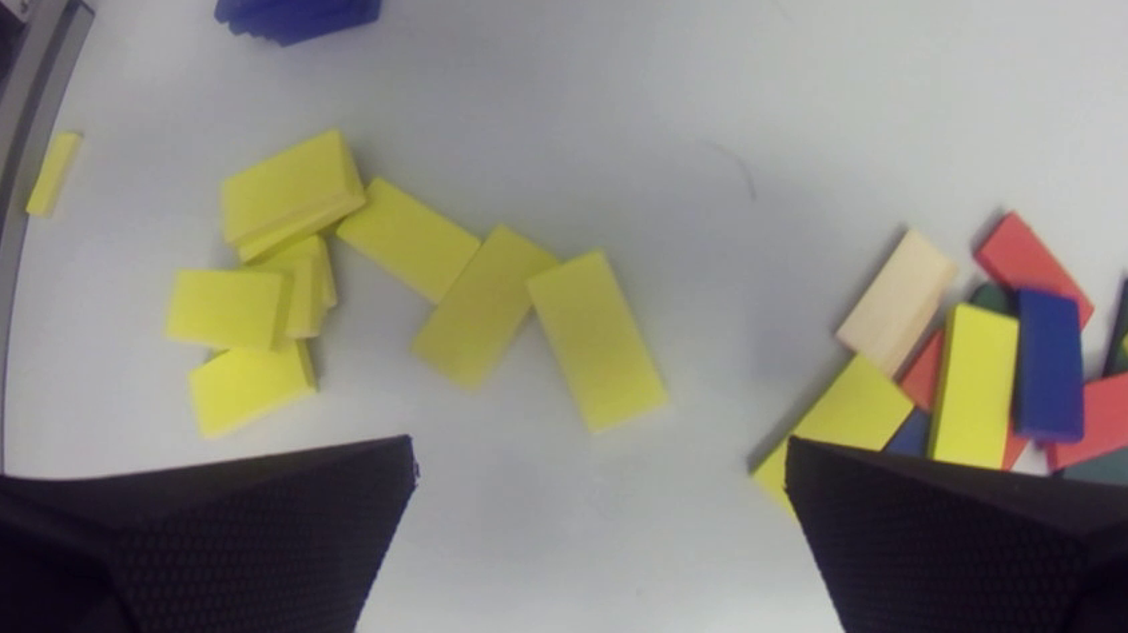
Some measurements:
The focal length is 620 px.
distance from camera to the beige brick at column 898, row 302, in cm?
14.9

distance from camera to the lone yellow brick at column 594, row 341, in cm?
15.0

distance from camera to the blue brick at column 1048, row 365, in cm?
12.9

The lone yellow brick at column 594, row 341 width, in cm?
2.1

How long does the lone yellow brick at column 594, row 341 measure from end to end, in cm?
4.2

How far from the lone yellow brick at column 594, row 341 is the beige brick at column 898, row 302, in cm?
8.1

